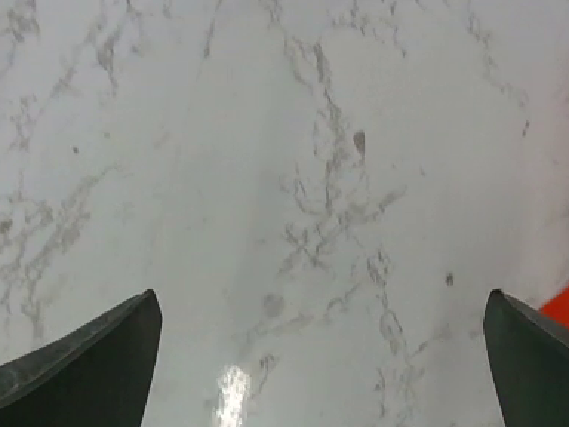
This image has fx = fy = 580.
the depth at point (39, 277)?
Approx. 0.365 m.
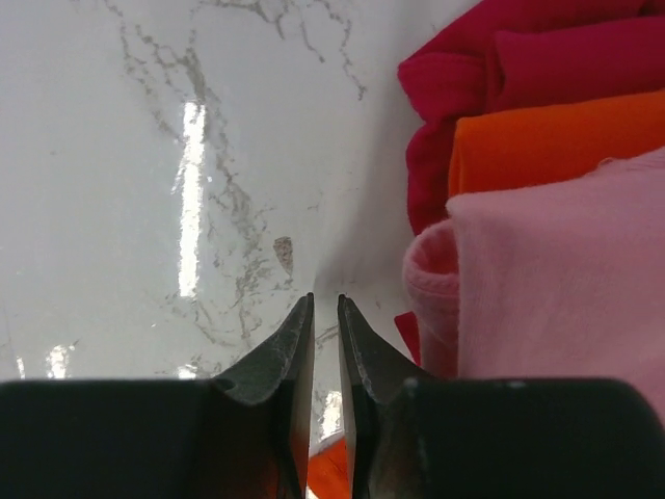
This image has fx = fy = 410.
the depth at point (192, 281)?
Approx. 0.158 m.
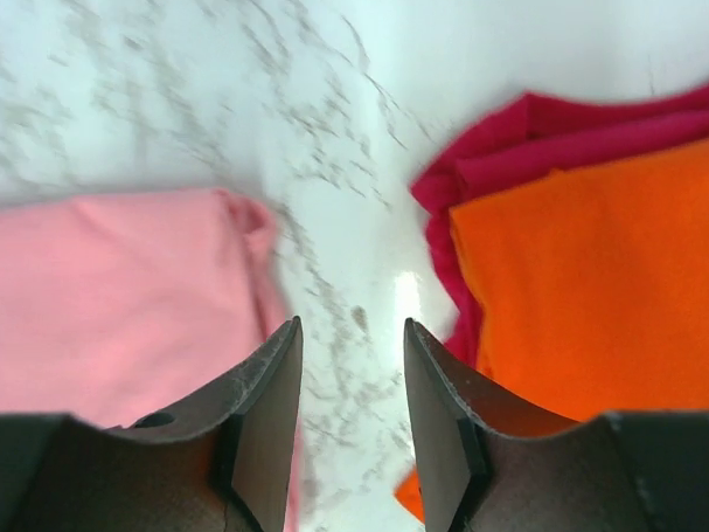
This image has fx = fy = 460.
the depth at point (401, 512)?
Approx. 0.272 m.
